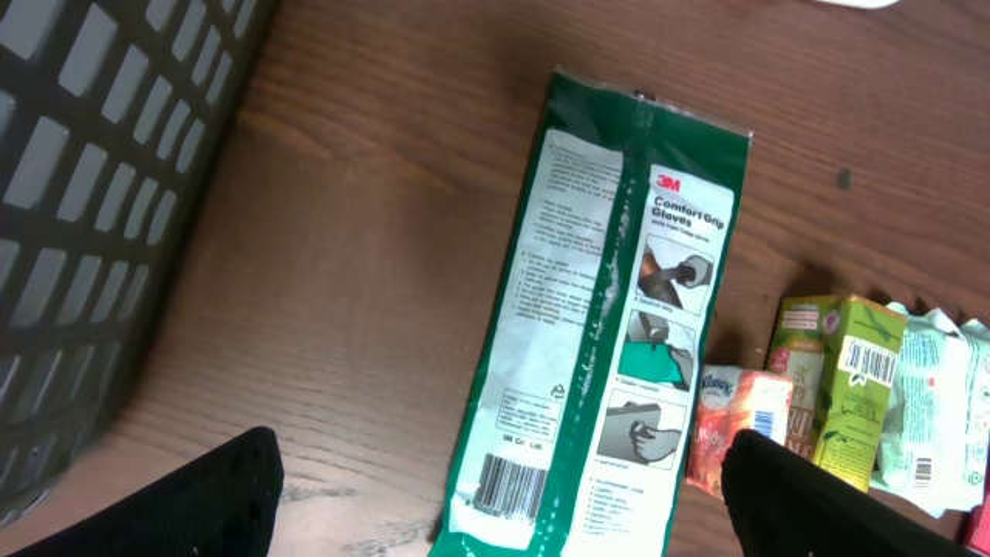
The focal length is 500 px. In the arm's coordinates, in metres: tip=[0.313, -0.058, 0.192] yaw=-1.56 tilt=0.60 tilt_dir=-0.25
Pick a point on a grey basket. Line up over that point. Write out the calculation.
Grey basket: pixel (121, 68)
Where the gripper would land: (435, 376)
Error right in the picture ≈ -0.113 m
Error up in the picture ≈ 0.110 m
Picture right, in the arm's axes = (cos(yaw), sin(yaw)) = (cos(-1.56), sin(-1.56)) = (0.011, -1.000)
Picture up, in the arm's axes = (-sin(yaw), cos(yaw)) = (1.000, 0.011)
Move = error right × picture right + error up × picture up = -0.113 × (0.011, -1.000) + 0.110 × (1.000, 0.011) = (0.109, 0.114) m
New position = tip + move = (0.313, -0.058) + (0.109, 0.114) = (0.422, 0.056) m
Length of the move = √(0.109² + 0.114²) = 0.158 m
Lined up already (within 0.02 m)? 0.158 ≥ 0.02, so no
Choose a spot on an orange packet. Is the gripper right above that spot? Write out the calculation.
Orange packet: pixel (744, 396)
Where the gripper would land: (435, 376)
Error right in the picture ≈ 0.165 m
Error up in the picture ≈ -0.009 m
Picture right, in the arm's axes = (cos(yaw), sin(yaw)) = (cos(-1.56), sin(-1.56)) = (0.011, -1.000)
Picture up, in the arm's axes = (-sin(yaw), cos(yaw)) = (1.000, 0.011)
Move = error right × picture right + error up × picture up = 0.165 × (0.011, -1.000) + (-0.009) × (1.000, 0.011) = (-0.007, -0.165) m
New position = tip + move = (0.313, -0.058) + (-0.007, -0.165) = (0.306, -0.223) m
Length of the move = √((-0.007)² + (-0.165)²) = 0.165 m
Lined up (within 0.02 m)? 0.165 ≥ 0.02, so no
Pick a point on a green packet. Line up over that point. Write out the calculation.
Green packet: pixel (568, 457)
Where the gripper would land: (435, 376)
Error right in the picture ≈ 0.075 m
Error up in the picture ≈ -0.045 m
Picture right, in the arm's axes = (cos(yaw), sin(yaw)) = (cos(-1.56), sin(-1.56)) = (0.011, -1.000)
Picture up, in the arm's axes = (-sin(yaw), cos(yaw)) = (1.000, 0.011)
Move = error right × picture right + error up × picture up = 0.075 × (0.011, -1.000) + (-0.045) × (1.000, 0.011) = (-0.044, -0.075) m
New position = tip + move = (0.313, -0.058) + (-0.044, -0.075) = (0.269, -0.133) m
Length of the move = √((-0.044)² + (-0.075)²) = 0.087 m
Lined up already (within 0.02 m)? 0.087 ≥ 0.02, so no
